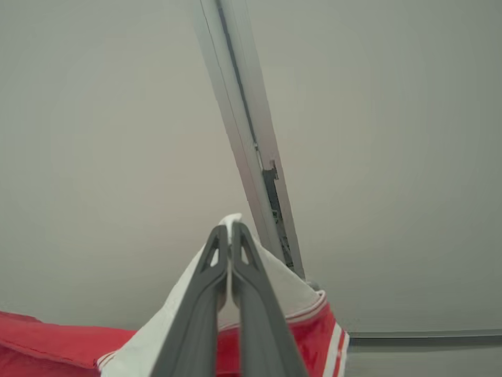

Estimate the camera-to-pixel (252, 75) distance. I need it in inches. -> Approx. 12.9 inches
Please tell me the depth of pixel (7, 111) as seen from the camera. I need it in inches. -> Approx. 15.3 inches
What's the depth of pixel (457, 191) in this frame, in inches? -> Approx. 14.2 inches
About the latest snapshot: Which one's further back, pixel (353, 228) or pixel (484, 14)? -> Pixel (353, 228)
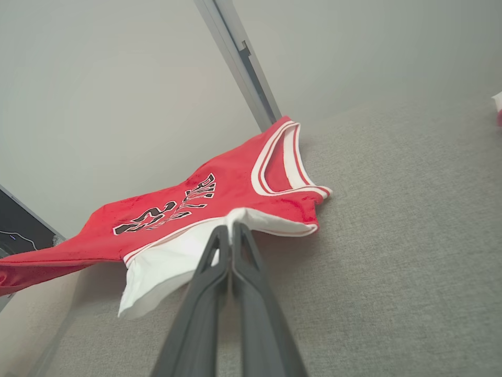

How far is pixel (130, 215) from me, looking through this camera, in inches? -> Approx. 16.4 inches
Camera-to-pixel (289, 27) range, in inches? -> Approx. 24.9 inches
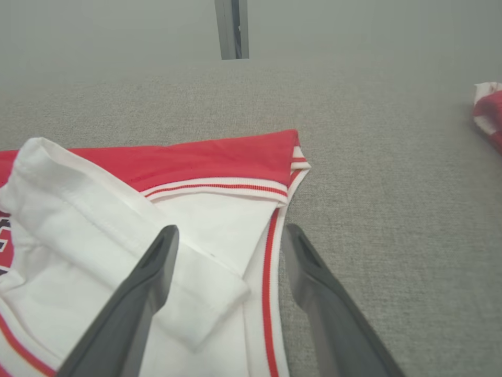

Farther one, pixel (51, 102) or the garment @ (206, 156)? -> Pixel (51, 102)
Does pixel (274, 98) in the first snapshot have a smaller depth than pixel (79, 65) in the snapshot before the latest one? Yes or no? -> Yes
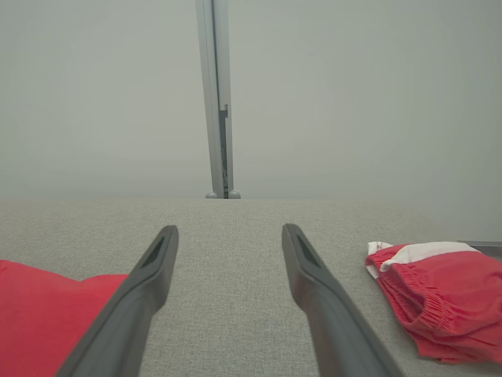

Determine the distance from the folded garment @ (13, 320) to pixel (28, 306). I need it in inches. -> Approx. 0.7 inches
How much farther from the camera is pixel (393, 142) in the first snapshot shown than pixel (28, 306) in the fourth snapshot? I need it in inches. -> 4.7 inches
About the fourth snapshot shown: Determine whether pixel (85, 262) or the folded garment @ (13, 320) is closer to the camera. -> The folded garment @ (13, 320)
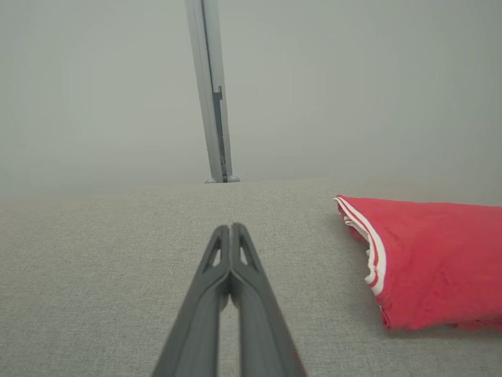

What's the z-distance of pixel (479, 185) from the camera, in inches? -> Approx. 34.2 inches
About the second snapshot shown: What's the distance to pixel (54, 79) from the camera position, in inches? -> Approx. 27.3 inches
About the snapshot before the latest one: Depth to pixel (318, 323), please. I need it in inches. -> Approx. 2.8 inches
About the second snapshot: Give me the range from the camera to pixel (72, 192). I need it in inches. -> Approx. 36.1 inches
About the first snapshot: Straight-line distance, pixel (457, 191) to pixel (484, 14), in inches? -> Approx. 7.8 inches
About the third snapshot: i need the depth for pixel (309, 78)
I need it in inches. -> Approx. 11.3 inches
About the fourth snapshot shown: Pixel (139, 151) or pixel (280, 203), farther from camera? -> Pixel (139, 151)
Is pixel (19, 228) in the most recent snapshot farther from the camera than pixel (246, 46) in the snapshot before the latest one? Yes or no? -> No
